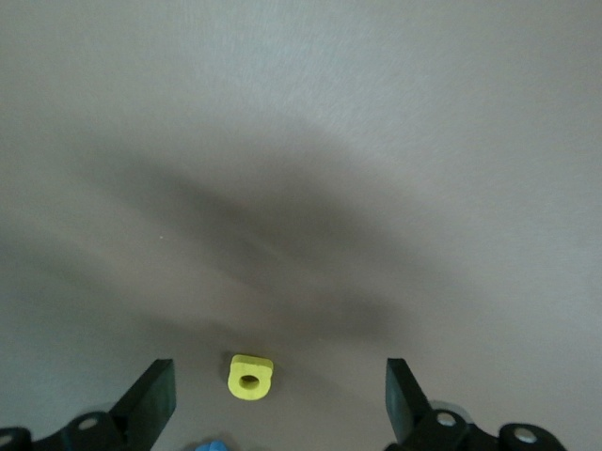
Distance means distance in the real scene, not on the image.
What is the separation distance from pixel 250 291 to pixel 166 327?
0.175ft

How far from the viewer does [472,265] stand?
0.204 meters

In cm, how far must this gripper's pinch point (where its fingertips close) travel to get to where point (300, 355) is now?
5.4

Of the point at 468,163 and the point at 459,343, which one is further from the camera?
the point at 459,343

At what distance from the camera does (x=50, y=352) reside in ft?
0.692

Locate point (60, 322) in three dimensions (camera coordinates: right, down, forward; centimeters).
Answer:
(-13.9, 5.3, 20.6)

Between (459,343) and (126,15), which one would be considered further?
(459,343)

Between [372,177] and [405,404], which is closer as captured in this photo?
[405,404]

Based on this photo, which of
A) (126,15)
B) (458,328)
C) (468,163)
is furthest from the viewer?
(458,328)

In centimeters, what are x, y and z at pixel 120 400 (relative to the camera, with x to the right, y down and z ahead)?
(-5.9, 5.5, 11.7)

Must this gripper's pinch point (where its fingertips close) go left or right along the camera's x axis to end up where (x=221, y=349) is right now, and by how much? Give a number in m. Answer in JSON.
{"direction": "left", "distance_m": 0.038}

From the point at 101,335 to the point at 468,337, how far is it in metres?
0.216

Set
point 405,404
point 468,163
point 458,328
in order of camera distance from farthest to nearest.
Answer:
point 458,328 → point 468,163 → point 405,404

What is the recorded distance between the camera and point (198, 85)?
6.86 inches

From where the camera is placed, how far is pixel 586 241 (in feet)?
0.665

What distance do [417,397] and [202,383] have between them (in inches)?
5.77

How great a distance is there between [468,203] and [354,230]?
6.3 centimetres

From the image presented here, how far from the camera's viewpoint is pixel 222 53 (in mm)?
171

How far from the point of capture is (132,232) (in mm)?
193

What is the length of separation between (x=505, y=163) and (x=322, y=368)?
15.5cm

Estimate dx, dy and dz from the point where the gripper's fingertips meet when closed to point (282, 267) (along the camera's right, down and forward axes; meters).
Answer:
(-0.001, -0.041, 0.037)

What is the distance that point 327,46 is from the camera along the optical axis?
171mm

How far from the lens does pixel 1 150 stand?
0.180 metres

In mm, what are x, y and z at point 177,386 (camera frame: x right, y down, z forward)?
(-77, 95, 220)

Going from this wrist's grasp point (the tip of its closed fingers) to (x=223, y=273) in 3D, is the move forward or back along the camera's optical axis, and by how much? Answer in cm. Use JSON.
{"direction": "forward", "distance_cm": 3.7}

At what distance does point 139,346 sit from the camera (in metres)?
0.211

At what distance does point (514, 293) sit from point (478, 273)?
26 millimetres
